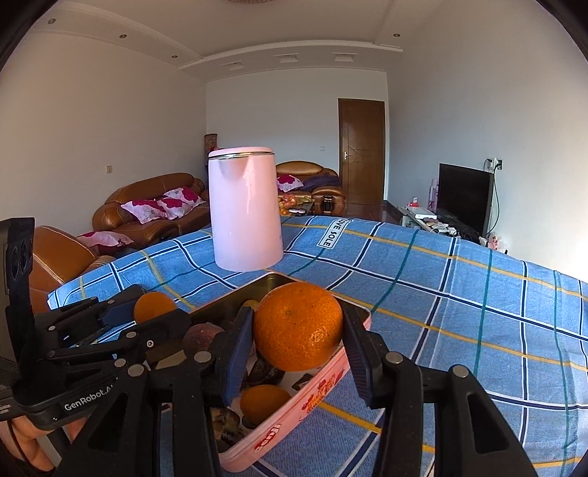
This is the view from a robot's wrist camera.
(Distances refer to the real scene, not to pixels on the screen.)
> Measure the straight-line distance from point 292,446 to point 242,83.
about 4.89 m
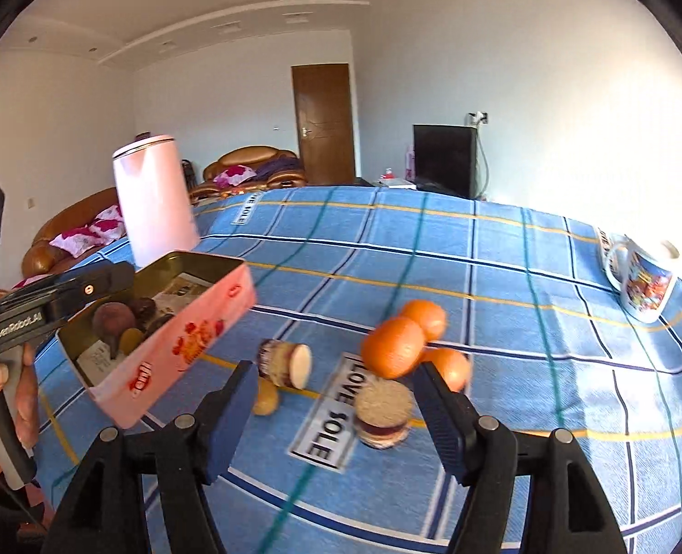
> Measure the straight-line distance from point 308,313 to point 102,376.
about 0.23 m
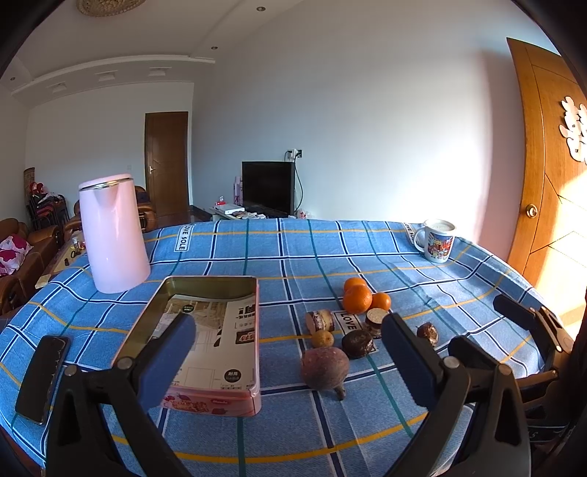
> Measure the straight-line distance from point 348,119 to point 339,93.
about 0.24 m
